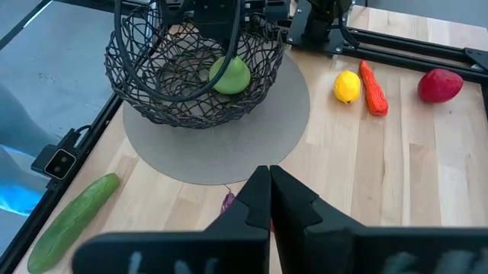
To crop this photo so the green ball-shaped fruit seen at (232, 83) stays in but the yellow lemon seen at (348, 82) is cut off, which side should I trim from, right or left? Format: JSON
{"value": "right"}
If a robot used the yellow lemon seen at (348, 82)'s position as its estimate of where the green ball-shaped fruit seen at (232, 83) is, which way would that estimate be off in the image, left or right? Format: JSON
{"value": "right"}
